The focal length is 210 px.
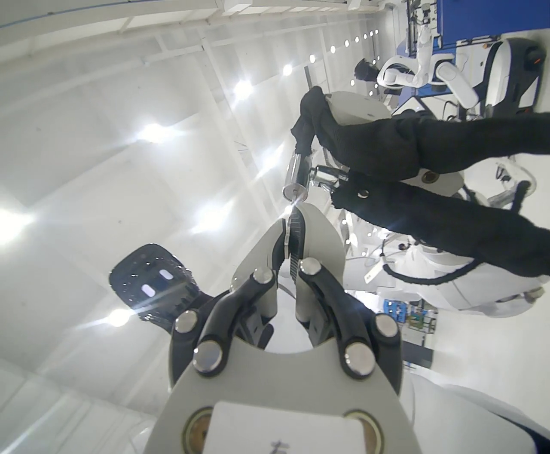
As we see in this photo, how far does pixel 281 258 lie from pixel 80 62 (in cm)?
380.3

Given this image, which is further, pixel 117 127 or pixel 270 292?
pixel 117 127

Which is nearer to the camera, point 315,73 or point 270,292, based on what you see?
point 270,292

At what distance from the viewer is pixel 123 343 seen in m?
2.855

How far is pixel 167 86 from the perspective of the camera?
2.932m

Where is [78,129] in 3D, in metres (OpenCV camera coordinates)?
(-2.534, -1.052, 2.339)

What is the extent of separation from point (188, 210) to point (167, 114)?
58.43 inches

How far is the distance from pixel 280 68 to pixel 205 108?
78.27 inches

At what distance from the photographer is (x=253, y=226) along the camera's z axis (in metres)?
4.241

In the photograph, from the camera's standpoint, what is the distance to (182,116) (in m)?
3.142

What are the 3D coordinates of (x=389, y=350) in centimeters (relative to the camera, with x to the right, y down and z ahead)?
(3.3, 4.2, 6.3)

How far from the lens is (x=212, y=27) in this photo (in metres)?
3.227

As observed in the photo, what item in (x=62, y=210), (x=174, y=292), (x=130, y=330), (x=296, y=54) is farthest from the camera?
(x=296, y=54)

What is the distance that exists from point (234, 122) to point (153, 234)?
2354mm

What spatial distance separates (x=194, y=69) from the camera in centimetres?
315.2

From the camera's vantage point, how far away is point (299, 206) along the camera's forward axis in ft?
0.393

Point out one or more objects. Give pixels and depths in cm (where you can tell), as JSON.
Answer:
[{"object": "chrome lock", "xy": [294, 181]}, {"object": "thin key", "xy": [289, 213]}, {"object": "white label", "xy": [283, 432], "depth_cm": 4.4}]

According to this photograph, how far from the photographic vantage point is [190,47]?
3.052 metres
